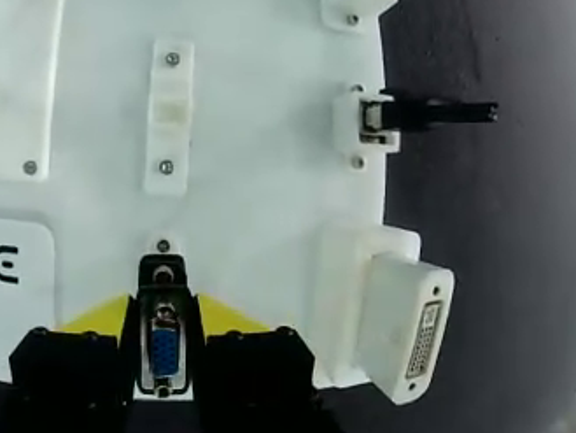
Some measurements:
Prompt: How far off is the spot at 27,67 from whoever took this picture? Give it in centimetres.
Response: 10.1

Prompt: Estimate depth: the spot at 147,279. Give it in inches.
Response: 4.2

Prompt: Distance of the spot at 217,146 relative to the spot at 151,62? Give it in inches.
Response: 1.6

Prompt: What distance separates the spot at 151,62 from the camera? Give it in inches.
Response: 4.8

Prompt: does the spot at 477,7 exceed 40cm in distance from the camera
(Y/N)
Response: N

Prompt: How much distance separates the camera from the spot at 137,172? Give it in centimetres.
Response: 12.6

